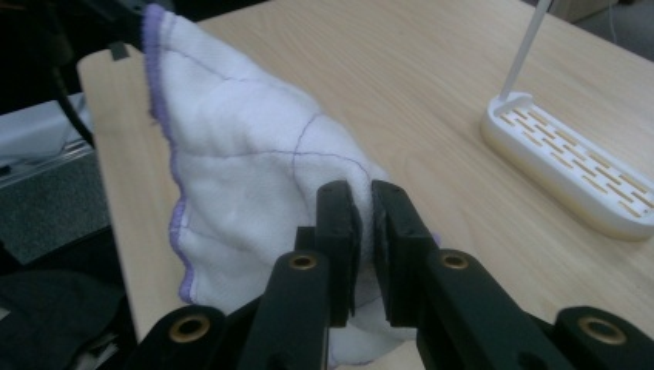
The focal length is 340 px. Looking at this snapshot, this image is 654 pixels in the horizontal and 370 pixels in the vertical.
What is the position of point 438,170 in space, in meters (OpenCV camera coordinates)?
(0.103, -0.013, 0.308)

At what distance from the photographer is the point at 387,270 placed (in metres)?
0.079

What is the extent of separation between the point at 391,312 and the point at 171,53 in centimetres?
12.4

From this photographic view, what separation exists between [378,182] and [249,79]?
2.93 inches

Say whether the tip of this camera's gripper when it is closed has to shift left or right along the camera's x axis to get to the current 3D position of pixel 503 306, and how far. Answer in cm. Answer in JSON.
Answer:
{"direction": "right", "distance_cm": 2.1}

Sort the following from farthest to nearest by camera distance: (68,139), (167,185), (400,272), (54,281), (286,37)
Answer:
(68,139) → (286,37) → (54,281) → (167,185) → (400,272)

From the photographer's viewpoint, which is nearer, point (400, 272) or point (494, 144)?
point (400, 272)

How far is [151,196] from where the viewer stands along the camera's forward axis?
30.0 cm

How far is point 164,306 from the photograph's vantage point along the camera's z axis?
0.242 m

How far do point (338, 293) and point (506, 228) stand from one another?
24.1cm

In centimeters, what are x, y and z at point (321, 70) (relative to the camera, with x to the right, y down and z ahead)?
(-0.6, -13.9, 40.5)

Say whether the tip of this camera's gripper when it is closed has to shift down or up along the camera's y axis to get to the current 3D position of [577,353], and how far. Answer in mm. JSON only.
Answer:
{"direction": "down", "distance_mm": 20}

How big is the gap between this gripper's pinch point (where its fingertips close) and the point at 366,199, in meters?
0.012

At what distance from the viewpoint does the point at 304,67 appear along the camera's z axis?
1.346 ft

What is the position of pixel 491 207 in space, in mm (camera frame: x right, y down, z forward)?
(139, 19, 282)

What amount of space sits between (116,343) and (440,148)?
35.4 cm

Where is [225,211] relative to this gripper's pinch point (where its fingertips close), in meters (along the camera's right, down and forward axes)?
(-0.048, 0.004, 0.018)

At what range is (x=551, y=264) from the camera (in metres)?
0.250

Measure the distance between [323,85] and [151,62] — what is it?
0.888 ft

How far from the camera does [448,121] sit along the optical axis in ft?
1.137

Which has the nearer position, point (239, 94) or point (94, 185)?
point (239, 94)

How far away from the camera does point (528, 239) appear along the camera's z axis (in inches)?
10.34

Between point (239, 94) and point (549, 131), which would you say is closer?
point (239, 94)

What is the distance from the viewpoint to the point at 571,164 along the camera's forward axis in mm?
292

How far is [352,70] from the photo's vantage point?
0.403 m

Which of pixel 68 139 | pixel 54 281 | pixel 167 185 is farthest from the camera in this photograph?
pixel 68 139

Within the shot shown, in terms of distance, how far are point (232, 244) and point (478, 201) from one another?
0.225 m
